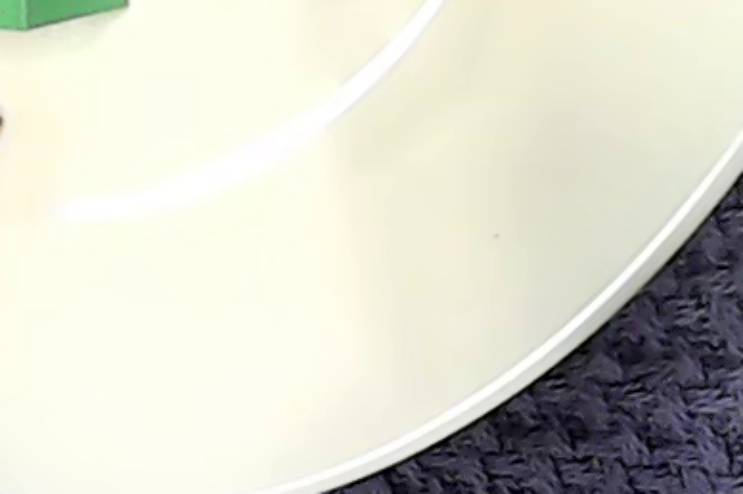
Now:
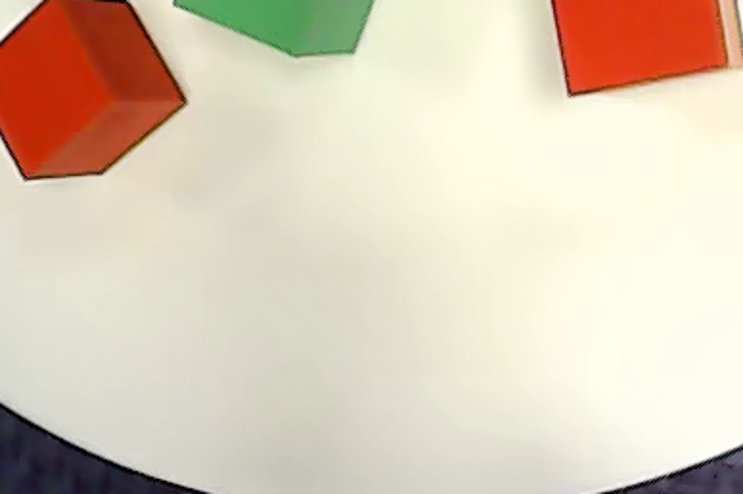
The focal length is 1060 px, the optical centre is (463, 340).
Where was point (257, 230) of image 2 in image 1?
[99, 224]
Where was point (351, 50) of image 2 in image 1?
[124, 0]
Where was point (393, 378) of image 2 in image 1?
[259, 340]
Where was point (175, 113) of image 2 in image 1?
out of view
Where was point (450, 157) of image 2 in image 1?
[249, 66]
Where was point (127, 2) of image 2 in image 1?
out of view
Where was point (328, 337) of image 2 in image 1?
[189, 316]
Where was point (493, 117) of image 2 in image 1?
[276, 3]
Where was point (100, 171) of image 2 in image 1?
out of view
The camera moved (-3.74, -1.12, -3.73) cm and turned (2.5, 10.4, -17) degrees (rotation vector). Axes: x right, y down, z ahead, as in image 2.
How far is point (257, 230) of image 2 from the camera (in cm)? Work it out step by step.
Same point in image 1: (99, 224)
Lens distortion: too large to triangulate
Estimated depth ≈ 17.2 cm
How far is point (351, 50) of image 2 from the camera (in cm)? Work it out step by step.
Same point in image 1: (124, 0)
Lens distortion: too large to triangulate
Estimated depth ≈ 16.1 cm
